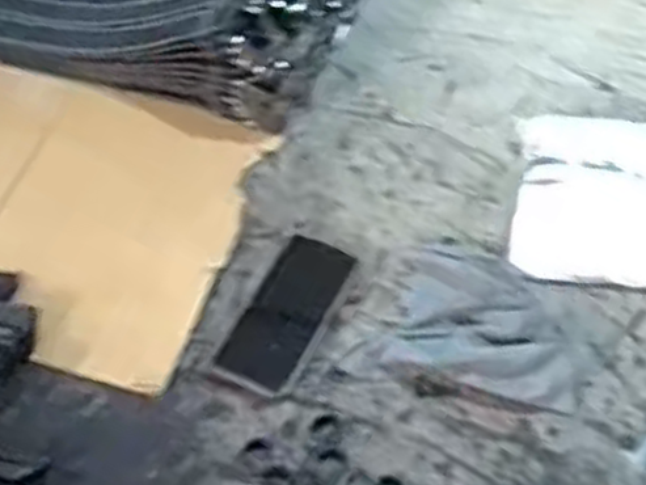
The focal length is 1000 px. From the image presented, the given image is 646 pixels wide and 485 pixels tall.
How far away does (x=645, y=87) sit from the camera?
3.530 ft

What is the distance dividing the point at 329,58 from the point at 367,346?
0.36 meters

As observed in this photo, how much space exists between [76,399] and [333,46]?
479 mm

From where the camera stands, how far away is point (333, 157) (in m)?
1.02

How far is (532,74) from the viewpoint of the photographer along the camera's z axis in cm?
109.8

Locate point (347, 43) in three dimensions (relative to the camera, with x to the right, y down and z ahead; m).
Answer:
(0.028, -0.219, 1.107)

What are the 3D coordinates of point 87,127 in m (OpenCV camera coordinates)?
(-0.243, -0.118, 1.032)

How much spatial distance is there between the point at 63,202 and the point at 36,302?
11.6cm

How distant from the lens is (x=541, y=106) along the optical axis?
105.8 cm

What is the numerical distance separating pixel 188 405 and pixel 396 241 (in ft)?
0.83

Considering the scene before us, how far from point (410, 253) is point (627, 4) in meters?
0.43

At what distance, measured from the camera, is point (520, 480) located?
822 mm

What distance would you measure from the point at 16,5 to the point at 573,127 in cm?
69.6

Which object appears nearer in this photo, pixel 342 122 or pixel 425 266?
pixel 425 266

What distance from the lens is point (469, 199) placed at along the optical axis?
98.7 cm

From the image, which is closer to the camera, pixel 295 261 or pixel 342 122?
pixel 295 261

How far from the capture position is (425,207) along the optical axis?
0.98 metres

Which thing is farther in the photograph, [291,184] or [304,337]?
[291,184]

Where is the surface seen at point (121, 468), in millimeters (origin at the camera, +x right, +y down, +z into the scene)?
(-167, 187, 829)

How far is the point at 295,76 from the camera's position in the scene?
3.467ft

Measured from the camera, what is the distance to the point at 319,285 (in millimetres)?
924
